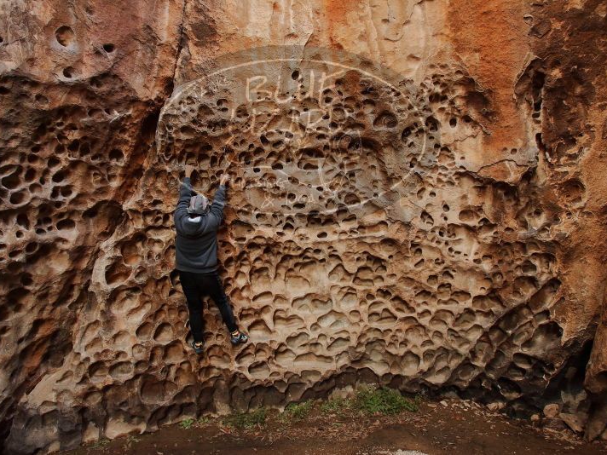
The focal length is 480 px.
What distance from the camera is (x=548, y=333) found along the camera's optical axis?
12.7 feet

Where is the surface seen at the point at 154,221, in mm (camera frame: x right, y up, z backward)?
(-1218, 45, -3902)

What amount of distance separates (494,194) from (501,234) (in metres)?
0.33

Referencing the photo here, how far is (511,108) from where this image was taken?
147 inches

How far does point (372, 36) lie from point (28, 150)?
281cm

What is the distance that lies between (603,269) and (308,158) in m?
2.40

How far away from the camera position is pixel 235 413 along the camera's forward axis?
4131 mm

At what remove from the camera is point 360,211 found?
4.08 metres

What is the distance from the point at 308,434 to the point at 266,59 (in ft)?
9.99

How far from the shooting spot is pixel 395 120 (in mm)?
3958

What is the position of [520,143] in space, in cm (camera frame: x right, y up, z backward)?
(168, 65, -376)

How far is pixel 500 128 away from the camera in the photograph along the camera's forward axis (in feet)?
12.5

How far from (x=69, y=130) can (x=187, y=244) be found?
4.19 ft

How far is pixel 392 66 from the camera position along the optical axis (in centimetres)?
392

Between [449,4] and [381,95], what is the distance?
0.86 meters

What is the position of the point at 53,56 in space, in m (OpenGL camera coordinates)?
(-1.87, 1.28, -3.54)

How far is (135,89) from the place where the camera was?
3786 mm

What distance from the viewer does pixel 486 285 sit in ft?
13.1

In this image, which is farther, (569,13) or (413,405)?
(413,405)
